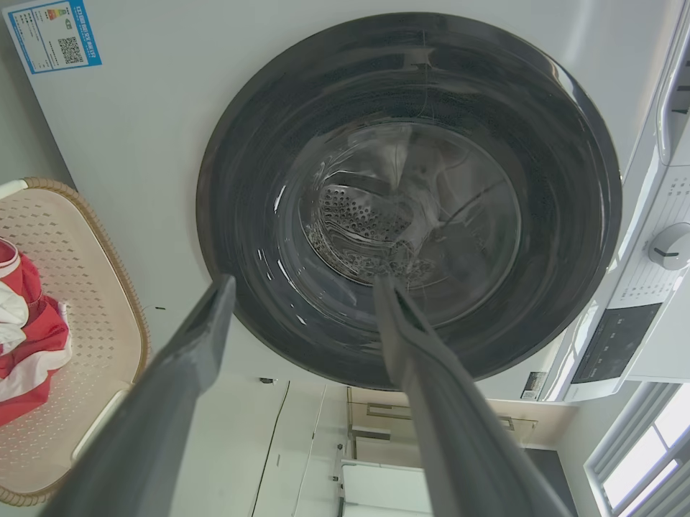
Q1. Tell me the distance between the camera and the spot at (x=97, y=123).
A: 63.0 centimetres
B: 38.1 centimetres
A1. B

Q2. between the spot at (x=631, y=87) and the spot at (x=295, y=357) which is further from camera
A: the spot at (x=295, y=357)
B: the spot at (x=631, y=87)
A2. A

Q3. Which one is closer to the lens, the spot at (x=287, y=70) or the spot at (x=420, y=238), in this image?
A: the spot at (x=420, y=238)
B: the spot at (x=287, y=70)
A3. B

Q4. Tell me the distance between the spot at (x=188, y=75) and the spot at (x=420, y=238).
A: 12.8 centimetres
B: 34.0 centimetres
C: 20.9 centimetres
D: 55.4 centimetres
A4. B

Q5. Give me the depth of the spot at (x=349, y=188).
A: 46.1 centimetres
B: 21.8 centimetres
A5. A

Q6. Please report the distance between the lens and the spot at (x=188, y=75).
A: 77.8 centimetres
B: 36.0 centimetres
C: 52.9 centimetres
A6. B

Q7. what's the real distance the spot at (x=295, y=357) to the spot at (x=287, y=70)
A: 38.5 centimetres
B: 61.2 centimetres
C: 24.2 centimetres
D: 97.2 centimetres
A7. A

